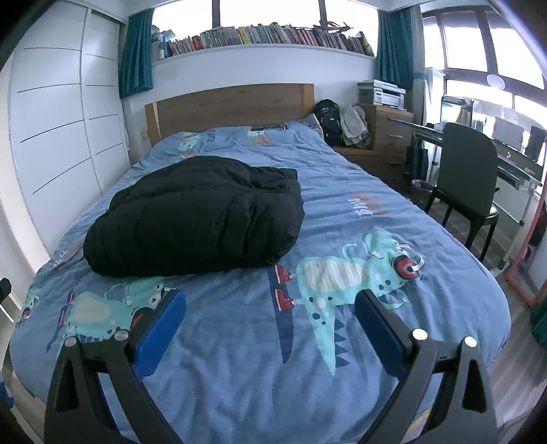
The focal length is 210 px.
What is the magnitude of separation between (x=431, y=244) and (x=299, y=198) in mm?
366

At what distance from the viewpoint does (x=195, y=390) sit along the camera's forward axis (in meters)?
0.216

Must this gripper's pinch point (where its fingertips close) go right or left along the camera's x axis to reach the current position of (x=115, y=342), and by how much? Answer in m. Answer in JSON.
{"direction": "left", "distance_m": 0.062}

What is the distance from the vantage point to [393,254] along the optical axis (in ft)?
1.354

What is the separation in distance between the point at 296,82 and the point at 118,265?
1924 mm

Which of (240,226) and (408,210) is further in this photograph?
(408,210)

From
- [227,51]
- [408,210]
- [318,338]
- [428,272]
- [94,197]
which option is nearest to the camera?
[318,338]

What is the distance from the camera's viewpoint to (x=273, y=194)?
42.1 cm

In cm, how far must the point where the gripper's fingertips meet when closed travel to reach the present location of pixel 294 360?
19.3

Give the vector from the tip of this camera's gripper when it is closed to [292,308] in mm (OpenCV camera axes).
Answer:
(34, 89, 198)

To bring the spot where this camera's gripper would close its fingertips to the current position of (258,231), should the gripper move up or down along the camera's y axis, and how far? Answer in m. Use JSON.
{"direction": "up", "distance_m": 0.037}

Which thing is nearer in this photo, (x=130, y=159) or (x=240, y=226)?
(x=240, y=226)

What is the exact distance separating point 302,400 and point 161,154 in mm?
1637

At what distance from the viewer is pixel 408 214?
56.0 centimetres

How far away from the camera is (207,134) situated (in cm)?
148.0

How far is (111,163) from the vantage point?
1.345 meters

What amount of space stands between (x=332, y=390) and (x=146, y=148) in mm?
2249

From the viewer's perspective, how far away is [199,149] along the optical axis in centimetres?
137.9

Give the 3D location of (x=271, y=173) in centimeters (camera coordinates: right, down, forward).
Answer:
(0.3, -14.7, 52.7)

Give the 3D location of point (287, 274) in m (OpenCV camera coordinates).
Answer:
(0.032, 0.081, 0.390)

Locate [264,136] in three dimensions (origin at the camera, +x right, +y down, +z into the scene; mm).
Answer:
(-48, -689, 1422)

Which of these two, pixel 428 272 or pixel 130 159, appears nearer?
pixel 428 272

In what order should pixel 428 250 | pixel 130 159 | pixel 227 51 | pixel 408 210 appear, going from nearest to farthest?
pixel 428 250, pixel 408 210, pixel 227 51, pixel 130 159

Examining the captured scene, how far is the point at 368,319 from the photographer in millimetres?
90

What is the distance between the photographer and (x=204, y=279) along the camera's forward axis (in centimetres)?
39.2

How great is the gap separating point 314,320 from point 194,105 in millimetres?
1910

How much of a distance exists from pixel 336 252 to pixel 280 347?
0.241 m
